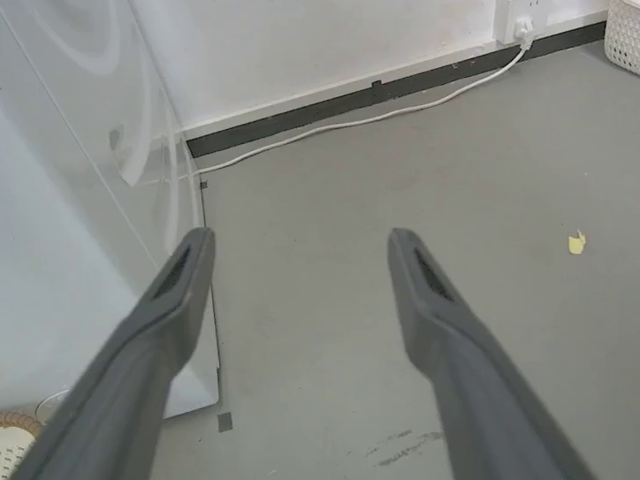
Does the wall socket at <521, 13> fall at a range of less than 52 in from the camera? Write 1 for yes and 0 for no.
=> 1
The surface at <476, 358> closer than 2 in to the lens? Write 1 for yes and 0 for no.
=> 0
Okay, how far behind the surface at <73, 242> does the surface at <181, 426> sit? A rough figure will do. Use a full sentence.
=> Relative to the camera, the surface at <181, 426> is deeper than the surface at <73, 242> by 9 in.
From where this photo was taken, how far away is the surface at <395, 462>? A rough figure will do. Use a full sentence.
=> The depth of the surface at <395, 462> is 18 in.
